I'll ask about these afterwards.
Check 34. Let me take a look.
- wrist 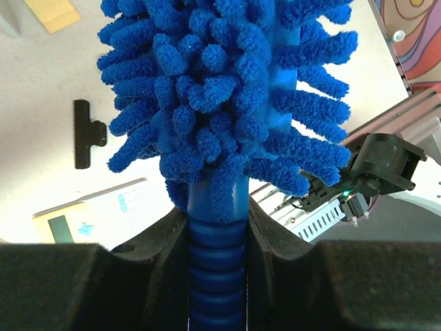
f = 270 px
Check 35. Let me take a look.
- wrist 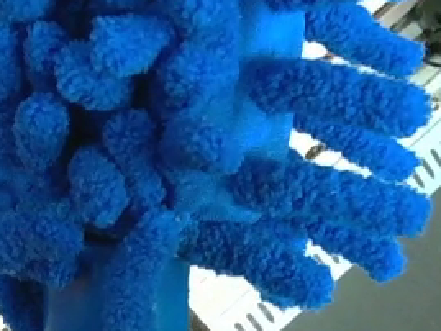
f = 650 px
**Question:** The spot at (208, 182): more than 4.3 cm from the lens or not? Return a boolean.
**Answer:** True

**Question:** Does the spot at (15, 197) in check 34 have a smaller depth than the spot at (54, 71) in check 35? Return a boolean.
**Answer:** False

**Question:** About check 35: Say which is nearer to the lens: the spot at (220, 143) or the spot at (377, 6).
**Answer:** The spot at (220, 143).

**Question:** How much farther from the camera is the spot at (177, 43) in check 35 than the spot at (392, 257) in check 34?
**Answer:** 5.4 cm.

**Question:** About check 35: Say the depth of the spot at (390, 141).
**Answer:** 9.6 cm.

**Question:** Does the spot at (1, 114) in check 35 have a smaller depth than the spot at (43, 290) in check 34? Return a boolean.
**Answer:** False

